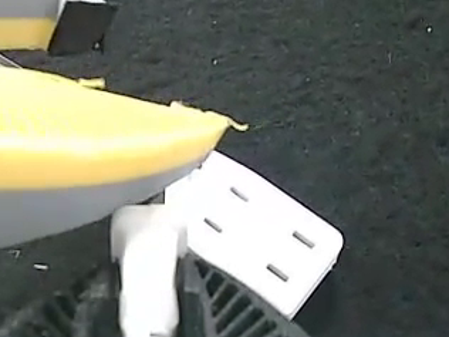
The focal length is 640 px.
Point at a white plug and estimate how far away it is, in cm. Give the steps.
Location: (145, 233)
Endpoints: (120, 322), (178, 322)
Apparent size = 178 - 120 = 58 px
Real size ≈ 1.1 cm
Depth = focal length × real size / apparent size = 640 × 1.1 / 58 = 12.1 cm
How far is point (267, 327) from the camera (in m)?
0.11
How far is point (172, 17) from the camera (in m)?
0.23
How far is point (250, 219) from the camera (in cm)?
17.3
